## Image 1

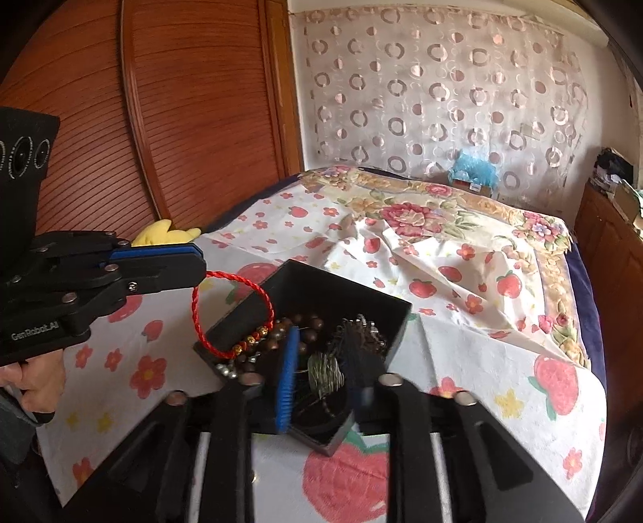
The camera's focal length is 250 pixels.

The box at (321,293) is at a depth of twenty-three centimetres.
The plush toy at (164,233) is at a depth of fifty-six centimetres.
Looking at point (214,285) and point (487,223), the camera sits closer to point (214,285).
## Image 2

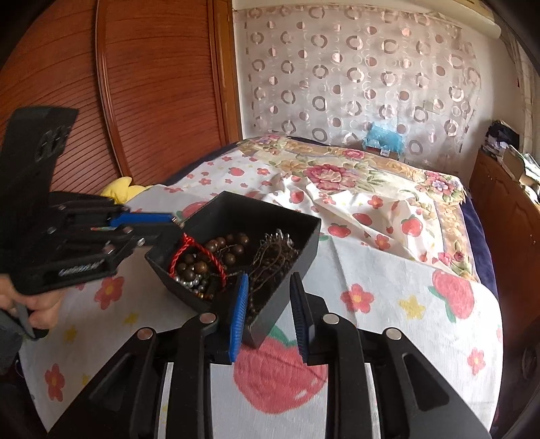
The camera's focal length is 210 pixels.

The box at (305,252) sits eighteen centimetres from the camera.
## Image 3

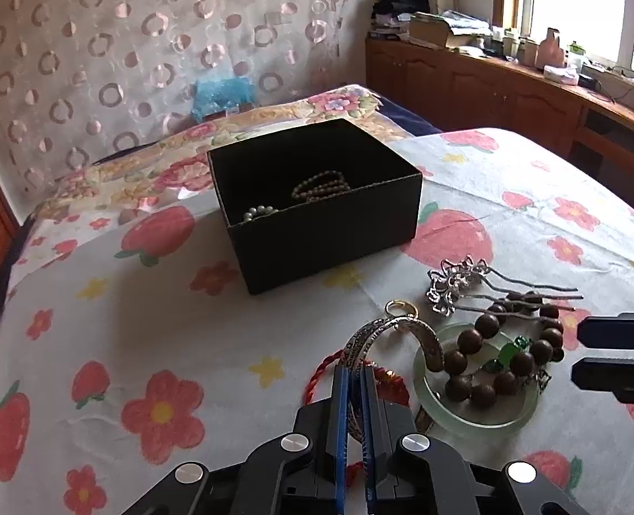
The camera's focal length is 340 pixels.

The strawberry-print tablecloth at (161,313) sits twenty-two centimetres from the camera.
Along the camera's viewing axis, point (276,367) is eighteen centimetres out.
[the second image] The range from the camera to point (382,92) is one hundred thirty centimetres.
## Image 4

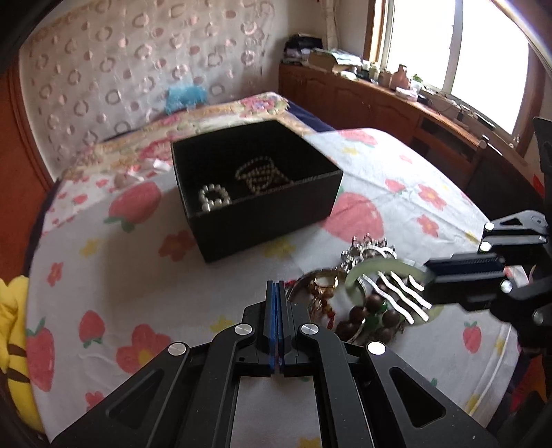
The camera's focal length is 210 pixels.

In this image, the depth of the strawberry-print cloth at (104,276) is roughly fifteen centimetres.
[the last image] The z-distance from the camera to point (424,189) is twenty-six centimetres.
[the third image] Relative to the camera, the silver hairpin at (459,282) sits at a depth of twenty-one centimetres.
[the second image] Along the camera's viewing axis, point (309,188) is eighty-two centimetres out.
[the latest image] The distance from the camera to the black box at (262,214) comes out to fifteen centimetres.
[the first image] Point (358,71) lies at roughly one hundred forty-two centimetres from the camera.
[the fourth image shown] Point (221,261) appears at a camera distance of seventeen centimetres.
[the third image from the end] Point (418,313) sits sixteen centimetres from the camera.
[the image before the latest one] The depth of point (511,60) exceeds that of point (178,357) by one hundred fourteen centimetres.
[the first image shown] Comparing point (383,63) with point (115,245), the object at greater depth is point (383,63).
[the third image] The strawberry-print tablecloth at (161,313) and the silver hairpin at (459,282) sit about twenty centimetres from each other.
